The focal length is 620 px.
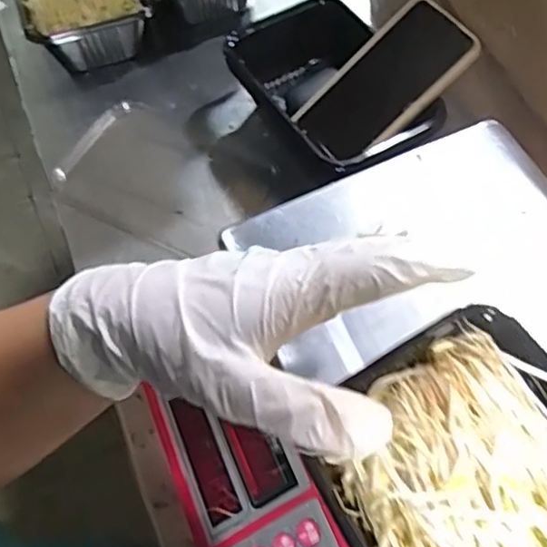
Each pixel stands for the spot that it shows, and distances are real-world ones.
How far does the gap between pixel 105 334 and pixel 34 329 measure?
0.045 m

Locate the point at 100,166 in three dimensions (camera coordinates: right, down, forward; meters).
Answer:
(-0.157, -0.098, 0.571)

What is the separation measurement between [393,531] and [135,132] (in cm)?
43.7

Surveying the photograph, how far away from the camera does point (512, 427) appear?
275 millimetres

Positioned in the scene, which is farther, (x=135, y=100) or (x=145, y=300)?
(x=135, y=100)

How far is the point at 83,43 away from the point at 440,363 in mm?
458

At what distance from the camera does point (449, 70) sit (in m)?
0.472

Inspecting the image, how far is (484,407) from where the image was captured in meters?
0.283

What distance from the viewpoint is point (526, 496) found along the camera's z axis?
0.852 feet

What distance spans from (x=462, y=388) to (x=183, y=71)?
0.451 metres

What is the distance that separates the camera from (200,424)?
1.344ft

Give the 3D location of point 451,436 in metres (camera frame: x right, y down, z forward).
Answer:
(0.077, 0.070, 0.272)

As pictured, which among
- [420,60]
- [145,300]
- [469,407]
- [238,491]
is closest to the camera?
[145,300]

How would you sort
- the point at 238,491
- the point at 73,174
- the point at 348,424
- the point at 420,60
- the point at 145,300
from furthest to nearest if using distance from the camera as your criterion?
1. the point at 73,174
2. the point at 420,60
3. the point at 238,491
4. the point at 145,300
5. the point at 348,424

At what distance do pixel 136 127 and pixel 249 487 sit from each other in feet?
1.163

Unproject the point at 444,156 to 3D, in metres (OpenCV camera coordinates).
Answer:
(0.117, -0.080, 0.415)

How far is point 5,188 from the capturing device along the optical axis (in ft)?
5.205

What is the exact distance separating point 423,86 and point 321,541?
33.3 cm

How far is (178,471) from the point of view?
0.412 meters

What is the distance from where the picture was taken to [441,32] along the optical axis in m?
0.482

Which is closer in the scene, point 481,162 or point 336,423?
point 336,423

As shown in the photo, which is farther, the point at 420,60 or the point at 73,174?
the point at 73,174

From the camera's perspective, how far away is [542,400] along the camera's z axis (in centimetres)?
29.6
